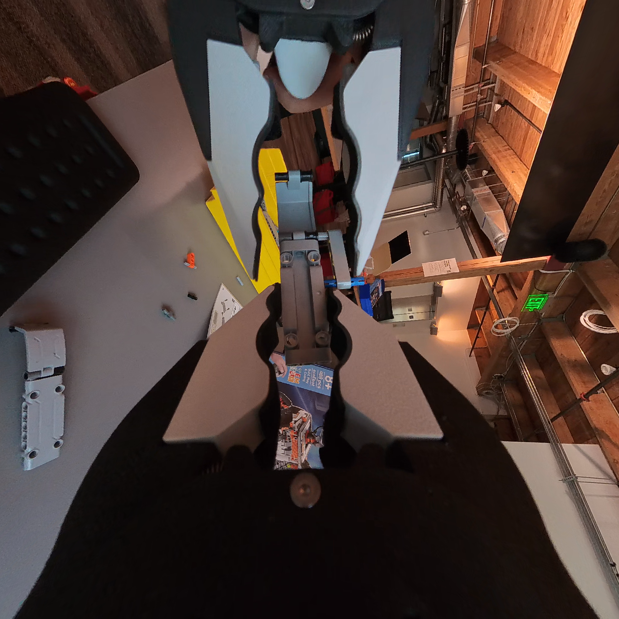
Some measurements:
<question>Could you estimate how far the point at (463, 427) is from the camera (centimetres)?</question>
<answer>It's 7 centimetres away.</answer>
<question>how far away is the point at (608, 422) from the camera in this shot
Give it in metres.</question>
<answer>The depth is 3.13 metres.</answer>
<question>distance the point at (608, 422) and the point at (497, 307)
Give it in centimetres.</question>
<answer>About 228 centimetres.</answer>
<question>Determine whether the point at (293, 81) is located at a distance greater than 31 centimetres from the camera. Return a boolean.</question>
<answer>false</answer>
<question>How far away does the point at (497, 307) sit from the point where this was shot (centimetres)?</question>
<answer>Roughly 493 centimetres.</answer>
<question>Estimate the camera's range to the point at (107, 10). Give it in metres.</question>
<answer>Close to 1.11 metres.</answer>
